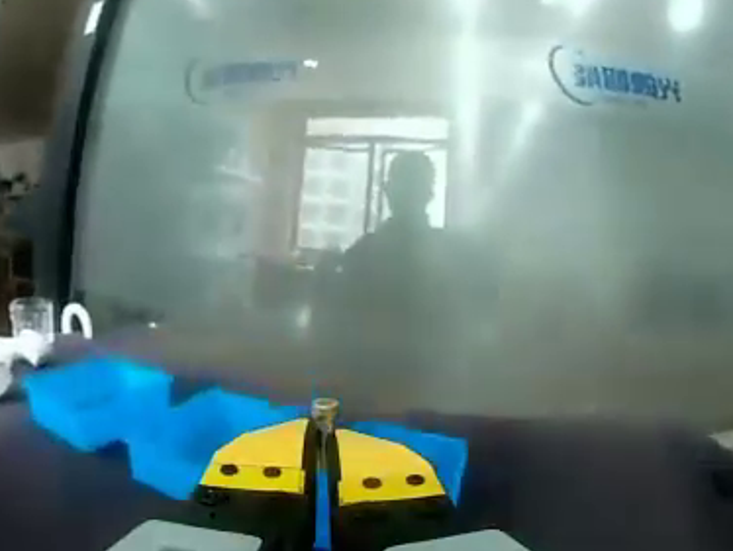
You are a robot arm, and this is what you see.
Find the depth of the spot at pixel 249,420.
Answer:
approx. 43.7 centimeters
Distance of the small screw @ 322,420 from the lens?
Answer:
approx. 11.6 centimeters
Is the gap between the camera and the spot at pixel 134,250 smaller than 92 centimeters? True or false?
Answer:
true
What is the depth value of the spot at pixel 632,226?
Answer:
approx. 52.5 centimeters
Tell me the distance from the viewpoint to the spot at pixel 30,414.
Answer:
approx. 35.5 centimeters
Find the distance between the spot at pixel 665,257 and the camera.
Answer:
approx. 51.5 centimeters
